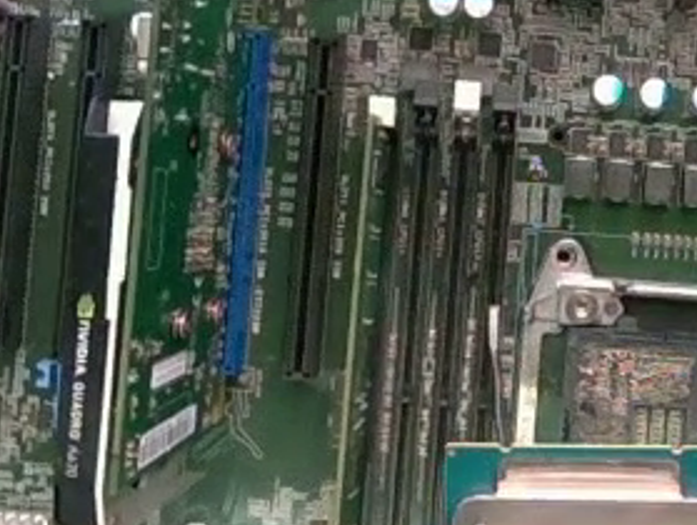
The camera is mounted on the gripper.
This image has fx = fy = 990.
From the lens, the open black-framed socket at (658, 378) is about 10.1 inches away.
Between the surface at (393, 486) and the surface at (81, 386), the one lying at greater depth is the surface at (393, 486).
By my estimate, the surface at (555, 53) is 10.2 inches from the camera.
